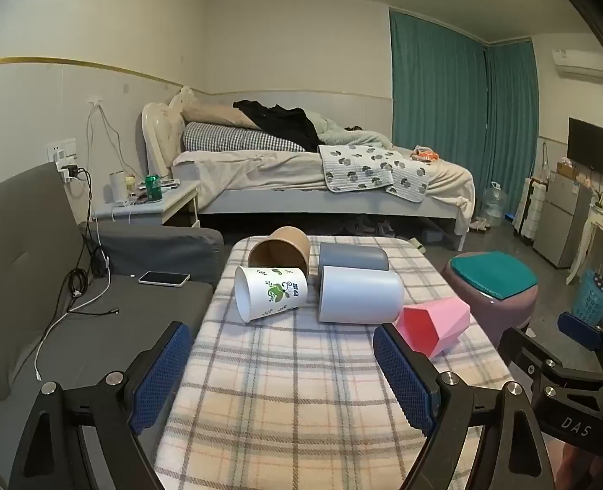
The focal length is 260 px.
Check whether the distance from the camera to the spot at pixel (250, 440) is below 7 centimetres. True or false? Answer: false
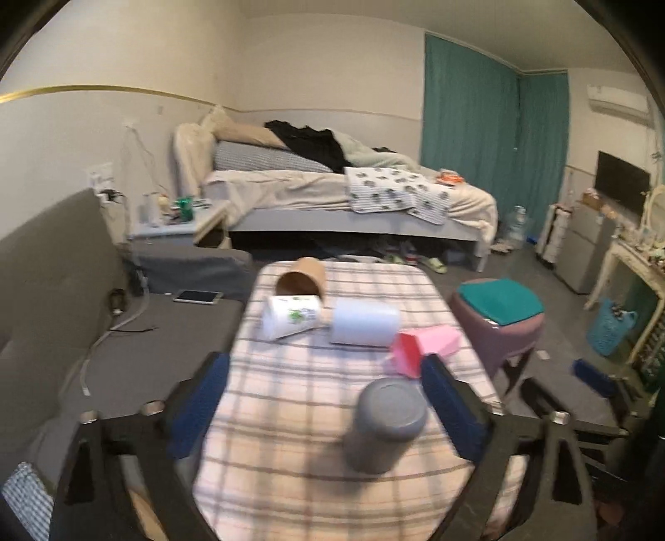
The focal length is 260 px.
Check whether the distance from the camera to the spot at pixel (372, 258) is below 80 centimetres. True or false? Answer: false
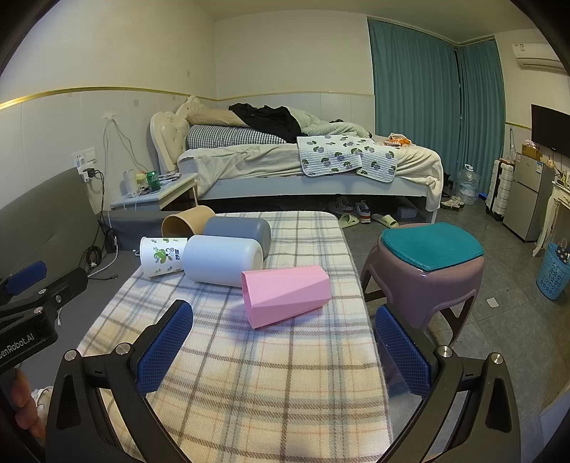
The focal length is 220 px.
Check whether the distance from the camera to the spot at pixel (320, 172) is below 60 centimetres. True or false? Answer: false
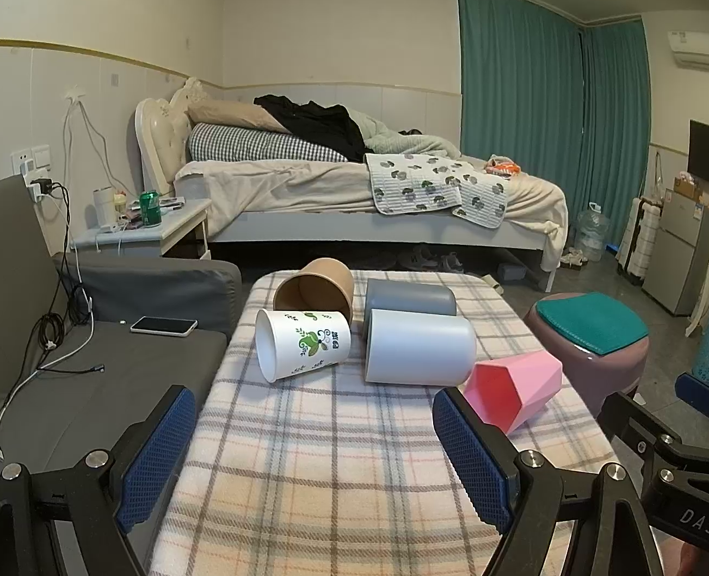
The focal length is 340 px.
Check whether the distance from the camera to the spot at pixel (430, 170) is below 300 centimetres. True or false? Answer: true
